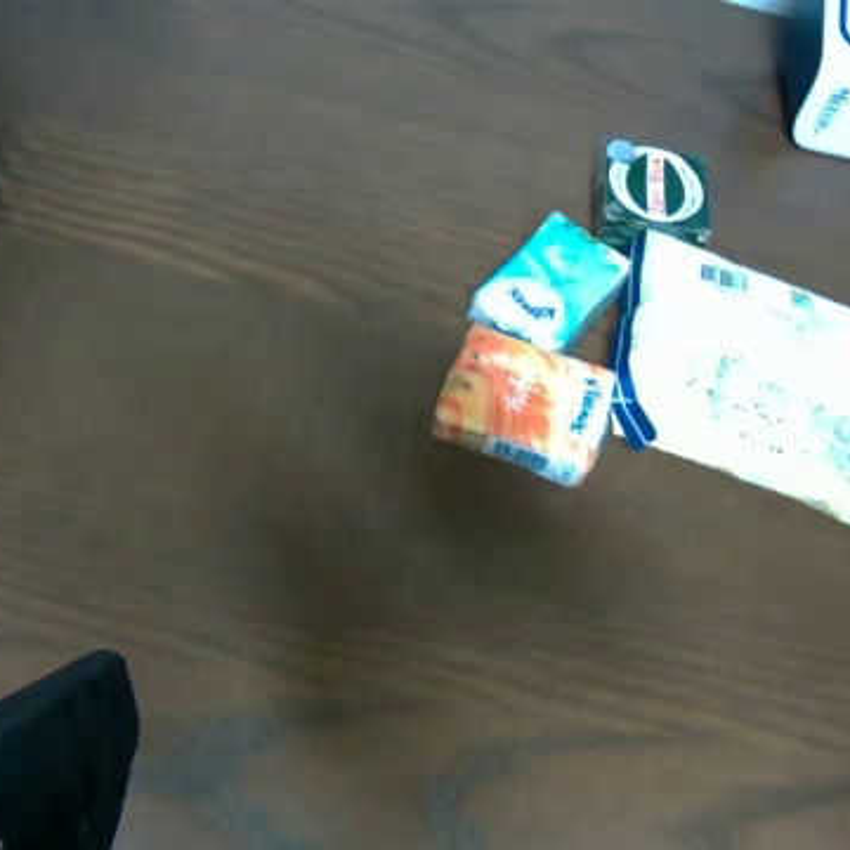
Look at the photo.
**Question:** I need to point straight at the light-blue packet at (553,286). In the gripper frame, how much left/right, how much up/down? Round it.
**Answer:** 3 cm to the right, 3 cm down

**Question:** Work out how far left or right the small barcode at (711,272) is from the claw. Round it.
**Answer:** 11 cm to the right

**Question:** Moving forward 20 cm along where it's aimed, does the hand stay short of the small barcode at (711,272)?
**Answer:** yep

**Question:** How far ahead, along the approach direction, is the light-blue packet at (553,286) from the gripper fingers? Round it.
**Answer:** 29 cm

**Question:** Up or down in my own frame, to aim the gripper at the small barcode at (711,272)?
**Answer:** down

